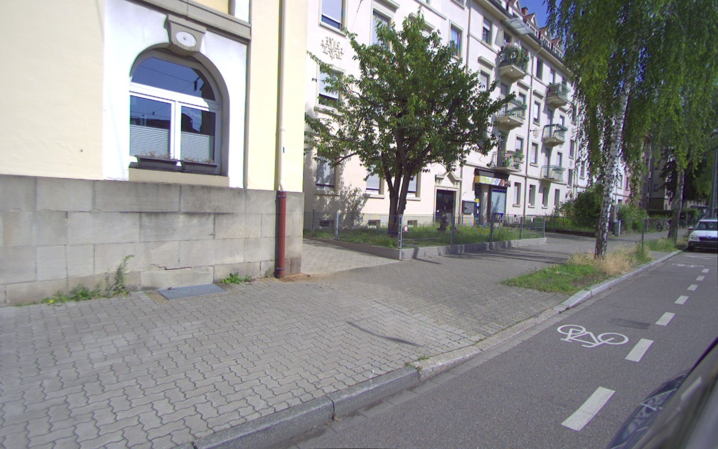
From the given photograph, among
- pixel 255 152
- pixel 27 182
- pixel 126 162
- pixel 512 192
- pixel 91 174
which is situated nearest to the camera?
pixel 27 182

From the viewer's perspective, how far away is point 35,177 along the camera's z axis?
4.50 metres

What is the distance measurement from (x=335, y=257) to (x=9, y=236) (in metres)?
6.08

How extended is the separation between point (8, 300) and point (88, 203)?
136 cm

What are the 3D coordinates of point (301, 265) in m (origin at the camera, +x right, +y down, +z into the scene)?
(-1.14, 0.94, 8.09)

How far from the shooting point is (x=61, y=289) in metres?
4.73

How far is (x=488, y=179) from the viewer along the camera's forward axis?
926 inches

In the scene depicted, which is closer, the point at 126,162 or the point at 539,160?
the point at 126,162

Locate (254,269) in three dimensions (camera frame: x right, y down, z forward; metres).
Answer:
(-1.76, 0.83, 6.56)

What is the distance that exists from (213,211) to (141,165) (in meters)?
1.20

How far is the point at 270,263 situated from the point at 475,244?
7.60 meters

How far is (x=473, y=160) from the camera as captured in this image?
23042mm

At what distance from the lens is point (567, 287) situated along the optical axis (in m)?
7.26

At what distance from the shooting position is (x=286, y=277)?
6823 mm

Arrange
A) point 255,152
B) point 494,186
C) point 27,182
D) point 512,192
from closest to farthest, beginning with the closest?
point 27,182 < point 255,152 < point 494,186 < point 512,192

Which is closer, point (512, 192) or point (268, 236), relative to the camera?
point (268, 236)

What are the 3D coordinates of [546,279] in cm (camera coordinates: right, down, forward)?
(403, 120, 778)

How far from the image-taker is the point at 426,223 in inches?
713

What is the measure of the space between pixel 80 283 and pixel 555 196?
35102 mm

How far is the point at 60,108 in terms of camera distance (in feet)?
15.3

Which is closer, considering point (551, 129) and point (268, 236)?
point (268, 236)

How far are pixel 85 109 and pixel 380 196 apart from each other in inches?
533

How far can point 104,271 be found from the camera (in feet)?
16.5
